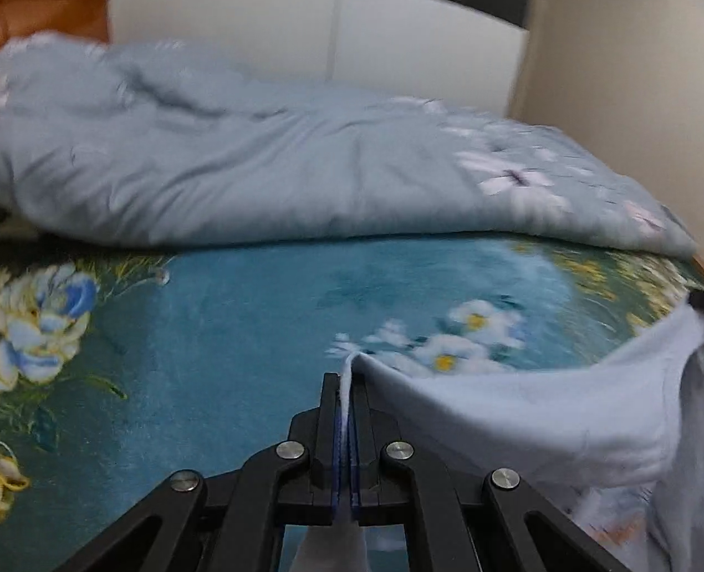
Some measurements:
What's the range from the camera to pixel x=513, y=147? 29.4 inches
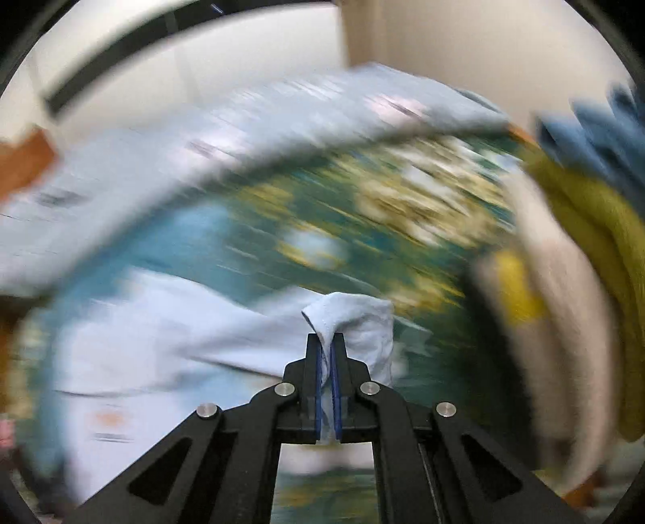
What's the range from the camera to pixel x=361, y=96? 19.4 inches
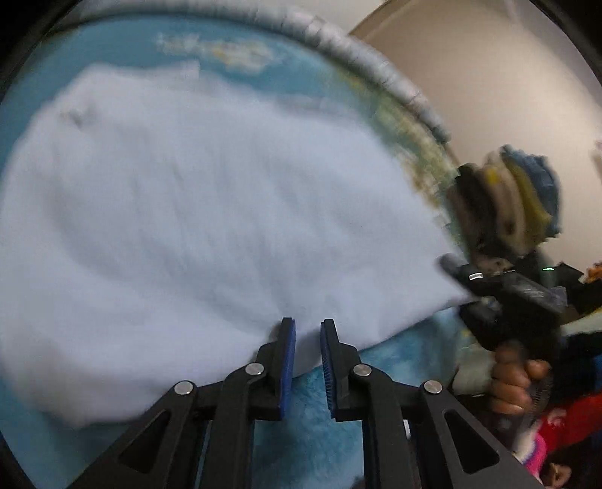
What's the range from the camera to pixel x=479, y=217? 13.8 inches
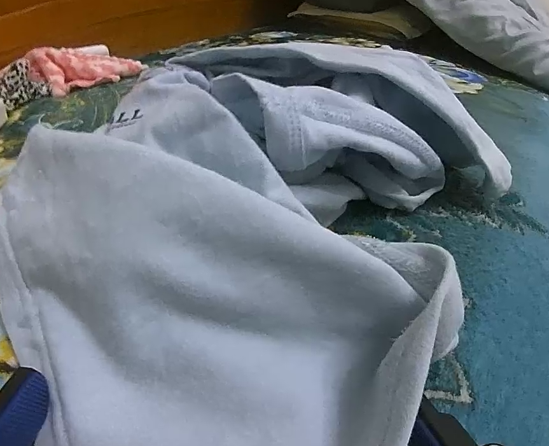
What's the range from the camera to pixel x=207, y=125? 4.9 inches
